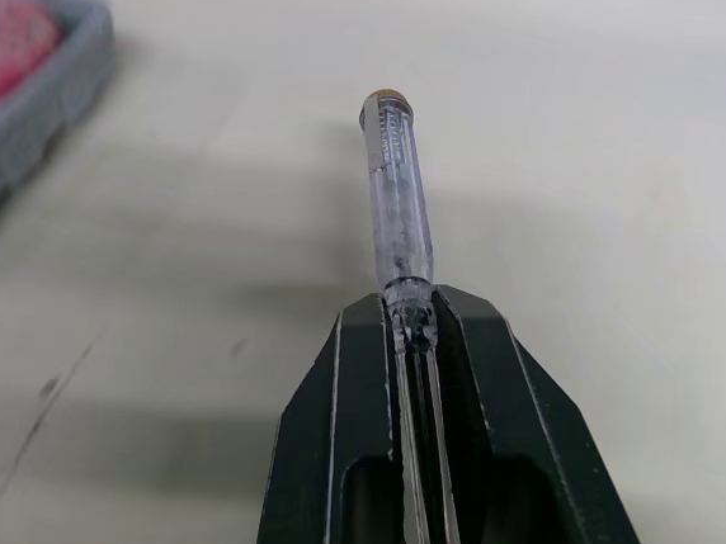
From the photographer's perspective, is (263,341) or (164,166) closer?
(263,341)

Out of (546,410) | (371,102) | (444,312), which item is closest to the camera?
(546,410)

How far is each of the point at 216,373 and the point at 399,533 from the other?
0.177ft

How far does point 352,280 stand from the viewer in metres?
0.12

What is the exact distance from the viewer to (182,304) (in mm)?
109

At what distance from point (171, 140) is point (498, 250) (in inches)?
3.64

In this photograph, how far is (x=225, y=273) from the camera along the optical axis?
114 mm

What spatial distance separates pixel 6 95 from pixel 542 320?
5.49 inches

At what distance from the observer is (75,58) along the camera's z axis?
0.13m

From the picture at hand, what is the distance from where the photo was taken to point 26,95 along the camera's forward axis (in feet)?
0.40

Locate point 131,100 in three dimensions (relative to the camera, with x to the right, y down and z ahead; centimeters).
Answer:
(-6.7, -5.0, 14.4)

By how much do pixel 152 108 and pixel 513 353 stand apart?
12.4 cm

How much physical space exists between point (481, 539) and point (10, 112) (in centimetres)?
13.5

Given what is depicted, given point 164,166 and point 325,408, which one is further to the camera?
point 164,166

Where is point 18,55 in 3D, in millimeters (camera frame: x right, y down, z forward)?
(-87, -55, 125)

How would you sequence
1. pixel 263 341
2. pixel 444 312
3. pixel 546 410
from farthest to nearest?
pixel 263 341 → pixel 444 312 → pixel 546 410

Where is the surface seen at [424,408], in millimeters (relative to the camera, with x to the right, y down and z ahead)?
(9, 21, 76)

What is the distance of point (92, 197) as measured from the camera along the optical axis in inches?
4.83

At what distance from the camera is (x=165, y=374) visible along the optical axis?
3.95 inches

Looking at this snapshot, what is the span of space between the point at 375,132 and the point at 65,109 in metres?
0.08

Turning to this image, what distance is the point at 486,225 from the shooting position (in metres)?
0.13

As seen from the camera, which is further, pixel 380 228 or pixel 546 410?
pixel 380 228

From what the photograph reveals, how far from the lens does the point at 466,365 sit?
2.70 inches
